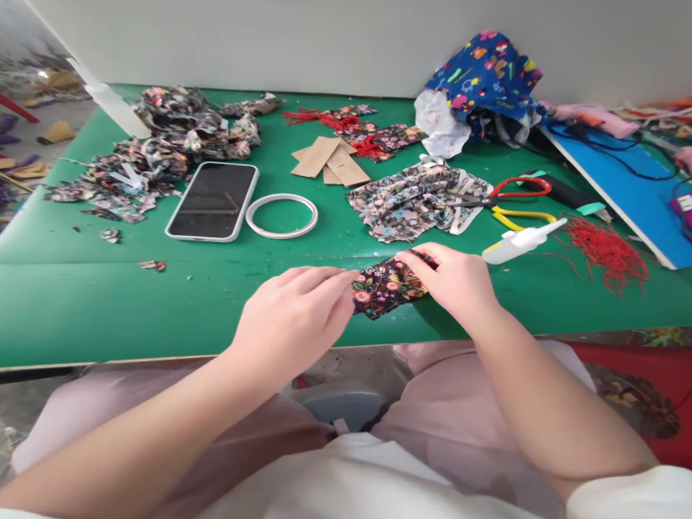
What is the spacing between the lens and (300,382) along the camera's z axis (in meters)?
0.827

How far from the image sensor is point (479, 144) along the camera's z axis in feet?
1.340

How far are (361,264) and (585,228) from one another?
1.112 ft

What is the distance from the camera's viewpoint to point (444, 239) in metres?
0.302

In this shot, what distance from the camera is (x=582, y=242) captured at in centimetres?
30.9

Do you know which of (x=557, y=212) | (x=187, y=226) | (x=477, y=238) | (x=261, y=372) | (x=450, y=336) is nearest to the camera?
(x=261, y=372)

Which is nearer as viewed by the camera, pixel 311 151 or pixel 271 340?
pixel 271 340

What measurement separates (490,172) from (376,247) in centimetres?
27.3

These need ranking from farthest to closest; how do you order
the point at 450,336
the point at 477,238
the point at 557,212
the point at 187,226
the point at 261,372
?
1. the point at 557,212
2. the point at 477,238
3. the point at 187,226
4. the point at 450,336
5. the point at 261,372

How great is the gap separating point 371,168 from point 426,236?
6.64 inches

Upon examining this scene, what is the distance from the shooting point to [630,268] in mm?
291

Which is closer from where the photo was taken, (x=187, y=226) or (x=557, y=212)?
(x=187, y=226)

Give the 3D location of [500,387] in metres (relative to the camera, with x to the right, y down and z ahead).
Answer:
(0.145, 0.159, 0.207)

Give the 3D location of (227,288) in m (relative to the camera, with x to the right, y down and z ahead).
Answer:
(-0.124, 0.041, 0.254)

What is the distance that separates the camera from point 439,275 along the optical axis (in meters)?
0.220

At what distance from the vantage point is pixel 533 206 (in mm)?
341

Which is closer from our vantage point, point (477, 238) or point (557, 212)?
point (477, 238)

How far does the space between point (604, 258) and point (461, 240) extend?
196 millimetres

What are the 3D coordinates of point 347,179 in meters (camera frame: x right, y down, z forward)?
(0.003, -0.151, 0.338)

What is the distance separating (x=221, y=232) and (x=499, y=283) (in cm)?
34.1

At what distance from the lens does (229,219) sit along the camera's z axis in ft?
0.941

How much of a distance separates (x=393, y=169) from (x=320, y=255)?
0.730 feet

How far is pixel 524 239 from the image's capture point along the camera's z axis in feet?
0.761
